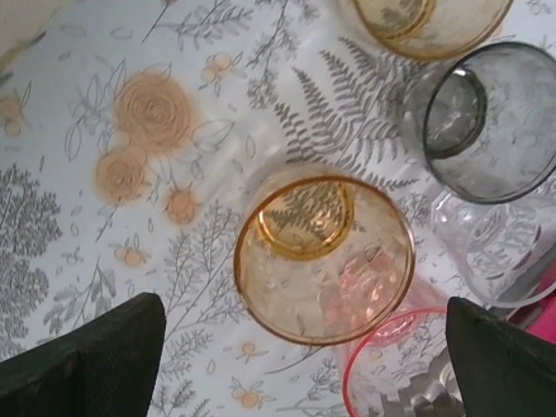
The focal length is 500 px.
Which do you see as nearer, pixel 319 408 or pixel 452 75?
pixel 452 75

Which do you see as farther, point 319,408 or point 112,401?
point 319,408

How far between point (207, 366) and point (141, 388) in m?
0.221

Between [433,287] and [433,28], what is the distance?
0.164 meters

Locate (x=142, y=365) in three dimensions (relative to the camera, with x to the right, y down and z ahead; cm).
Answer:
(-3.5, 4.0, 12.6)

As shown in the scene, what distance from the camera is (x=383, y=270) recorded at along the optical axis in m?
0.255

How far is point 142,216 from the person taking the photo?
0.997 feet

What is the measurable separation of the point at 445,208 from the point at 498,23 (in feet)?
0.411

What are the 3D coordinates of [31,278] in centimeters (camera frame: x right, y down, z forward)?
(-15.3, 4.3, 30.9)

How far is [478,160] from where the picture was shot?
283mm

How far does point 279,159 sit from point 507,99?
133mm

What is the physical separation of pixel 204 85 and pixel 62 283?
15.1 centimetres

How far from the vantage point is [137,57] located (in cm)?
27.9

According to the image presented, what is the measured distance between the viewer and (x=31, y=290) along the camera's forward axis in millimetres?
312

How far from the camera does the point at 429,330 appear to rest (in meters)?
0.339

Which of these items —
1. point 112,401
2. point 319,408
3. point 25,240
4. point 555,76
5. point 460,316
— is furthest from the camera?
point 319,408

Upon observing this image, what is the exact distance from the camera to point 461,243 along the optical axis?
31.9 centimetres

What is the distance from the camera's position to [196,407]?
1.133 feet

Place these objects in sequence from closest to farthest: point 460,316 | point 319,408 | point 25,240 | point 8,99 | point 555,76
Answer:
point 460,316, point 555,76, point 8,99, point 25,240, point 319,408

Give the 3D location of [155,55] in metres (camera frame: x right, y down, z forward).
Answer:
(-0.067, -0.083, 0.279)

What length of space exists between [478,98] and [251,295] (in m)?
0.179

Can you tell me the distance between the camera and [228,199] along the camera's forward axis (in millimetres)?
305

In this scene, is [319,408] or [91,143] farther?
[319,408]
